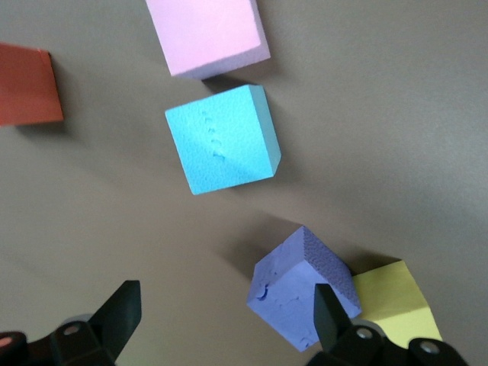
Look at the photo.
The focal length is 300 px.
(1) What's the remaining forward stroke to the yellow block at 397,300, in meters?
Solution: 0.055 m
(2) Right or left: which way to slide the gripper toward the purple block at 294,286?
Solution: right
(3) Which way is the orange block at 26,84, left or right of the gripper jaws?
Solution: left
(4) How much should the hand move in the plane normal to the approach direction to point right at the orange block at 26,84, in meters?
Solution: 0.167 m to the left and 0.138 m up
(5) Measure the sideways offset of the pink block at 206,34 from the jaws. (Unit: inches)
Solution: 0.5 in to the left
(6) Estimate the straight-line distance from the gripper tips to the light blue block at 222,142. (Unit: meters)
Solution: 0.095 m
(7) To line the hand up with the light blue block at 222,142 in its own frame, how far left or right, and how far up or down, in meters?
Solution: 0.005 m to the left and 0.088 m up
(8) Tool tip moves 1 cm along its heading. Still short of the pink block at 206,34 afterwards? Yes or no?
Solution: yes
